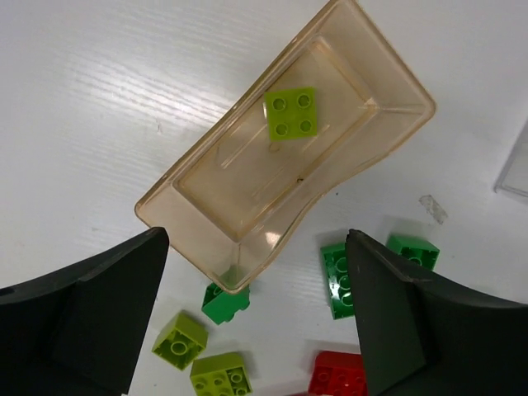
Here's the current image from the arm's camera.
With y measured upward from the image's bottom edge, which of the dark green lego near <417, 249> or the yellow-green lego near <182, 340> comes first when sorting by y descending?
The dark green lego.
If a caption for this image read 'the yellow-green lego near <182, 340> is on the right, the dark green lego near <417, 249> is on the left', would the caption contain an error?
Yes.
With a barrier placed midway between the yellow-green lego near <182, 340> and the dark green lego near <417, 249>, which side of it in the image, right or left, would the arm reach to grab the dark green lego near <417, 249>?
Right.
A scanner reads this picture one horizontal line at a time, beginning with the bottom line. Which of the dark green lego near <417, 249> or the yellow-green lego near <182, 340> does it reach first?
The yellow-green lego.
